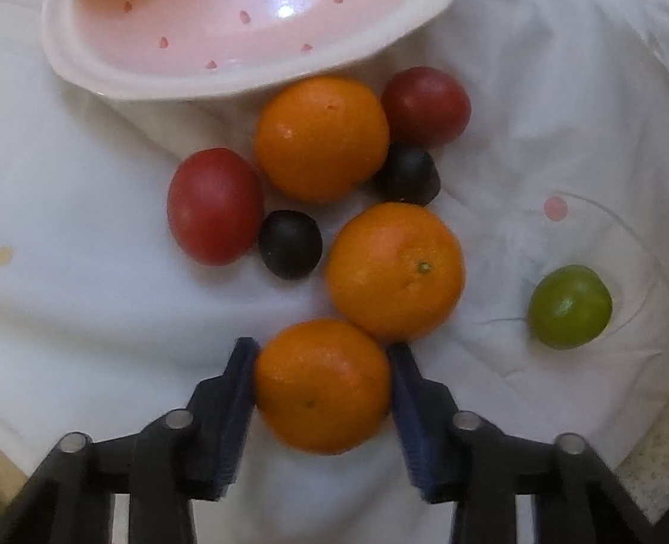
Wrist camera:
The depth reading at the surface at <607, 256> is 12.3 centimetres.
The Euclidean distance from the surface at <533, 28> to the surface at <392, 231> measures 12.3 centimetres.
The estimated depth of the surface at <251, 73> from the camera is 10.1 centimetres.
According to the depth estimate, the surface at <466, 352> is 12.6 centimetres from the camera.
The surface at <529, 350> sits 12.5 centimetres from the camera.
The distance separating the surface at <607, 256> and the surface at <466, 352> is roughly 7.5 centimetres.
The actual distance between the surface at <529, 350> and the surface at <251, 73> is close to 13.9 centimetres.
